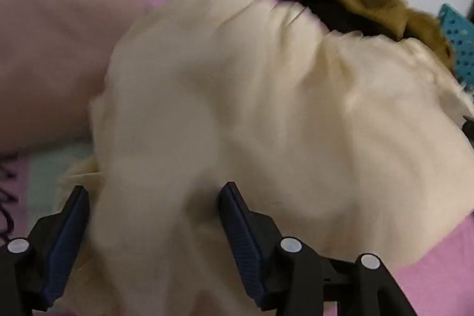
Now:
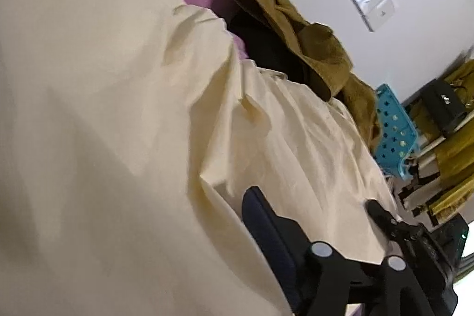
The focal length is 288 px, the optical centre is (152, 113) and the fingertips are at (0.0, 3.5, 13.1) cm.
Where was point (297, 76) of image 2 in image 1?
[369, 29]
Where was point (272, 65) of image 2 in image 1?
[346, 28]
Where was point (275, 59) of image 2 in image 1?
[345, 21]
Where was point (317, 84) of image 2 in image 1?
[385, 31]
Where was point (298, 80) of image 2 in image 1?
[372, 33]
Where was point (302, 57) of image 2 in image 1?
[366, 12]
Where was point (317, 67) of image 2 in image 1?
[380, 16]
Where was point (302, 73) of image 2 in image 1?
[370, 26]
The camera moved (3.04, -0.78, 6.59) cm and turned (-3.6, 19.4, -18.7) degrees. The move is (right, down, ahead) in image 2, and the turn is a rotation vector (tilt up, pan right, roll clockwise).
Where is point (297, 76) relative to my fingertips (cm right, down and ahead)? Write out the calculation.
Match in image 1: (369, 29)
Lens distortion: too large to triangulate
Depth by eye ≈ 31.3 cm
Right of the camera ≈ 17.4 cm
Down from the camera ≈ -4.5 cm
Offset = (right, down, depth) - fingertips = (17.4, -4.5, 31.3) - (0.0, 3.5, 13.1) = (17.4, -8.0, 18.2) cm
If I closed now, would that point be between the fingertips? no
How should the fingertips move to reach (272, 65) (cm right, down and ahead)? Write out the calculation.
Match in image 1: (346, 28)
Lens distortion: too large to triangulate
Depth by eye ≈ 32.8 cm
Right of the camera ≈ 14.8 cm
Down from the camera ≈ -5.8 cm
Offset = (right, down, depth) - fingertips = (14.8, -5.8, 32.8) - (0.0, 3.5, 13.1) = (14.8, -9.3, 19.7) cm
If I closed now, would that point be between the fingertips? no
